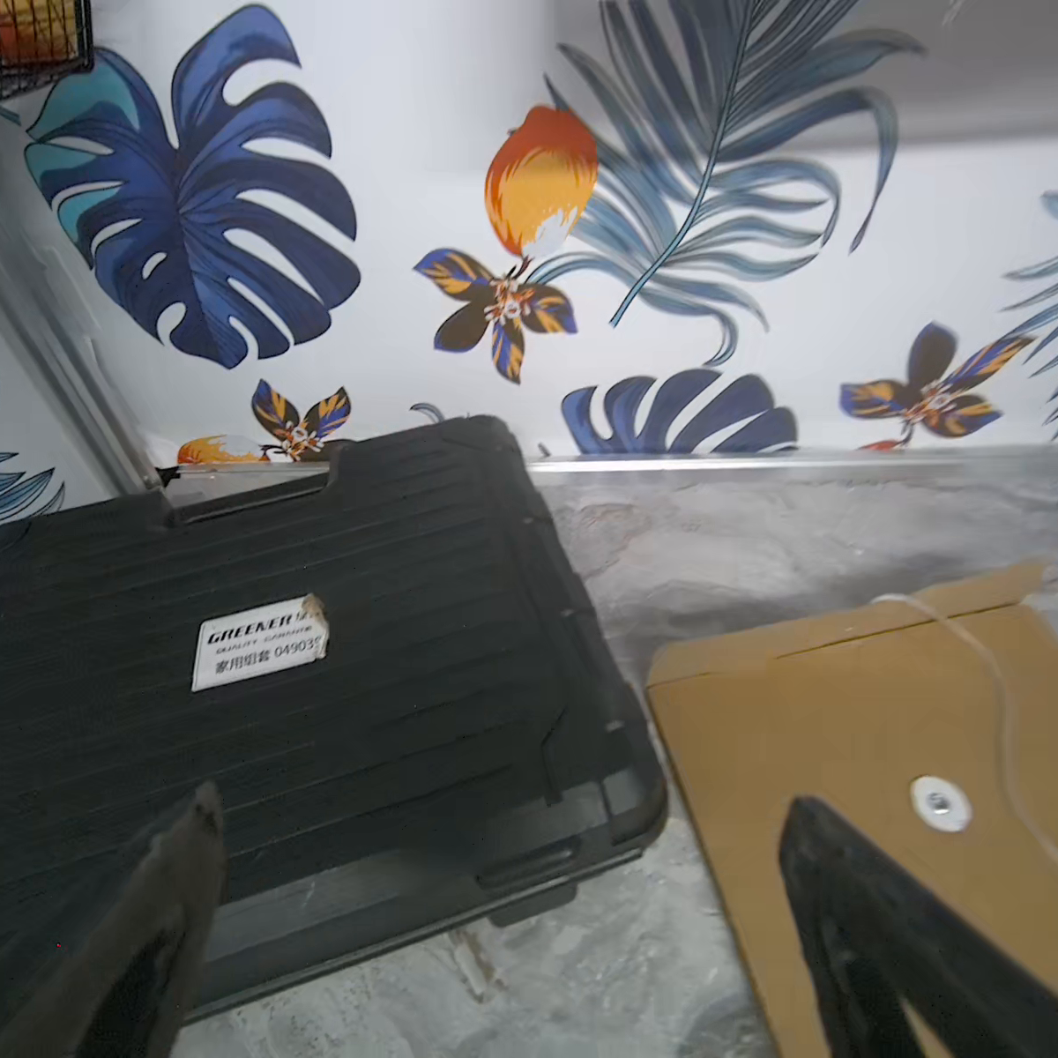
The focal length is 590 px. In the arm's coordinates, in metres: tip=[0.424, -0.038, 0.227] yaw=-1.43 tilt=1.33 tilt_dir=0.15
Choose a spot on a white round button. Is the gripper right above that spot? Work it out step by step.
White round button: pixel (938, 799)
Going straight down, the gripper lands at: (521, 1032)
Offset right in the image ≈ 0.213 m
Offset up in the image ≈ 0.095 m
Image right, in the arm's axes = (cos(yaw), sin(yaw)) = (cos(-1.43), sin(-1.43)) = (0.140, -0.990)
Image up, in the arm's axes = (-sin(yaw), cos(yaw)) = (0.990, 0.140)
Move = offset right · image right + offset up · image up = 0.213 · (0.140, -0.990) + 0.095 · (0.990, 0.140) = (0.124, -0.198) m
New position = tip + move = (0.424, -0.038) + (0.124, -0.198) = (0.548, -0.236) m
Distance to move = √(0.124² + (-0.198)²) = 0.234 m
Lined up (within 0.02 m)? 0.234 ≥ 0.02, so no
